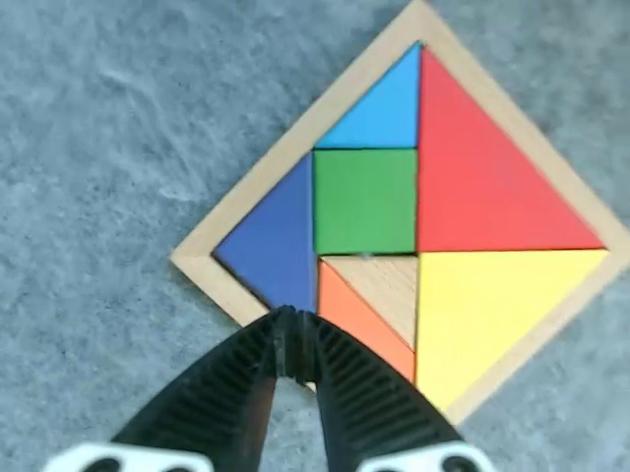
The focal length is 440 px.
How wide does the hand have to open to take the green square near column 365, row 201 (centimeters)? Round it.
My estimate is 4 cm.

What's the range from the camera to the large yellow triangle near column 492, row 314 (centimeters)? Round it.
Around 16 cm.

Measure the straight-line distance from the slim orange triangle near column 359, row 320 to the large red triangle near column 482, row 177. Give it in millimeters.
Just about 65 mm.

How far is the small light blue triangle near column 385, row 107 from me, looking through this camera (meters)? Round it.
Its depth is about 0.15 m.

